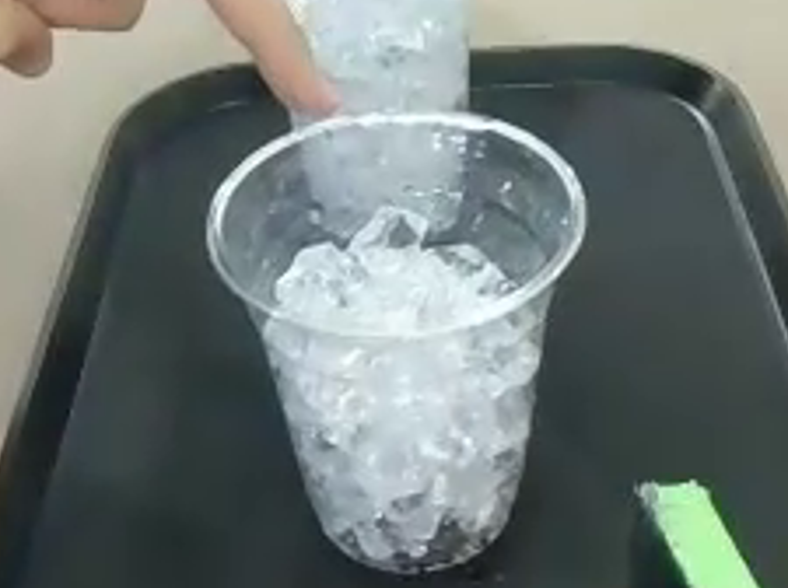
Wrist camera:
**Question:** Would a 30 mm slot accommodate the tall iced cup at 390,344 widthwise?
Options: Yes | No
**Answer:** No

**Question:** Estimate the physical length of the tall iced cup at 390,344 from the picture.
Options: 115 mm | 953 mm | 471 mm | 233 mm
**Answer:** 115 mm

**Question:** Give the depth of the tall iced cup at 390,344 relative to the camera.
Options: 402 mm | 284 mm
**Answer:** 284 mm

